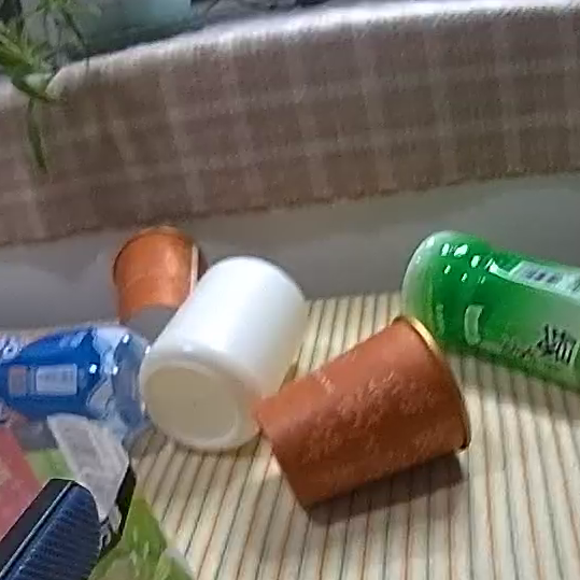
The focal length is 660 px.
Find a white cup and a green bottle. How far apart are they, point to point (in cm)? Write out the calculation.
White cup: at (226, 351), depth ≈ 32.7 cm
Green bottle: at (537, 317), depth ≈ 35.2 cm
Gap in the image plane ≈ 16.4 cm
Depth gap = 35.2 − 32.7 = 2.5 cm
Distance = √(gap in the image plane² + depth gap²) = √(16.4² + 2.5²) = 16.6 cm
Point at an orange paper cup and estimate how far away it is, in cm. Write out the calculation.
Position in the image: (382, 410)
Edge pixels: (278, 460), (452, 373)
Size in the image = √((452 − 278)² + (460 − 373)²) = 195 px
Physical size ≈ 8.6 cm
Distance = focal length × physical size / size in the image = 660 × 8.6 / 195 = 29.1 cm
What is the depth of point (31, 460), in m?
0.23
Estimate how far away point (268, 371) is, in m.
0.34
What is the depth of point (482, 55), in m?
0.45
